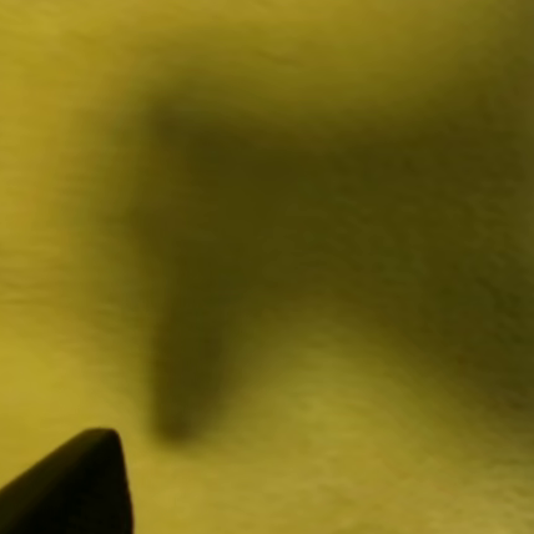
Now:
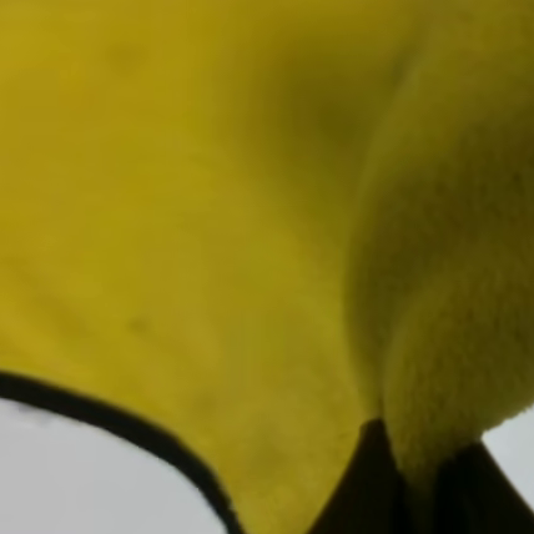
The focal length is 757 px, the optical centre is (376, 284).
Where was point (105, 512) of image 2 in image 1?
out of view
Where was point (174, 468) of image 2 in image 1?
out of view
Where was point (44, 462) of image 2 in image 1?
out of view
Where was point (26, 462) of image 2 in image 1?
out of view
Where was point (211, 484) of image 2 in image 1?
out of view
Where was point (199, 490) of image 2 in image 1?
out of view
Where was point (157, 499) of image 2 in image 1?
out of view
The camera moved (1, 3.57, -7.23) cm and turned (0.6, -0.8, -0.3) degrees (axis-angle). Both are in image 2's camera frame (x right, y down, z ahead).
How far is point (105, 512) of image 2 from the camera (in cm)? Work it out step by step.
In image 1: out of view, so can't triangulate
Depth by eye ~ 25.3 cm
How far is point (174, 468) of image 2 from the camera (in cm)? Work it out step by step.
In image 1: out of view, so can't triangulate
Depth by eye ~ 24.2 cm
